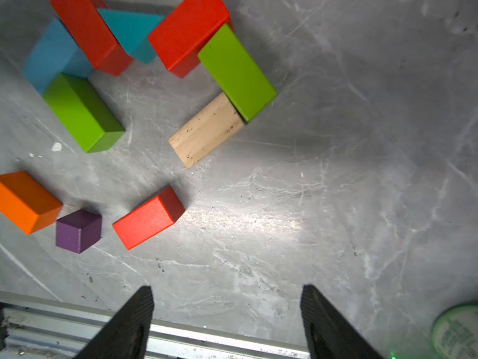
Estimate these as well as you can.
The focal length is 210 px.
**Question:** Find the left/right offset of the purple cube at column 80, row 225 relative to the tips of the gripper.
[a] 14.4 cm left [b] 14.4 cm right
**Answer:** [a] 14.4 cm left

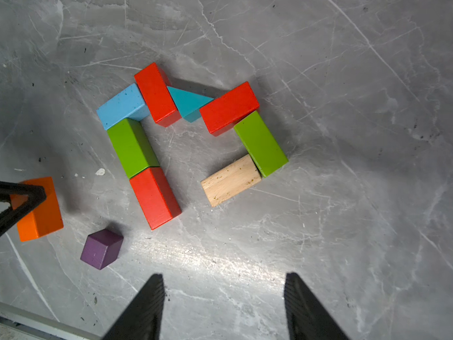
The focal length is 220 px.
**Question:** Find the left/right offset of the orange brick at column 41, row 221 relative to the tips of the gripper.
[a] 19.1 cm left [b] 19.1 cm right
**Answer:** [a] 19.1 cm left

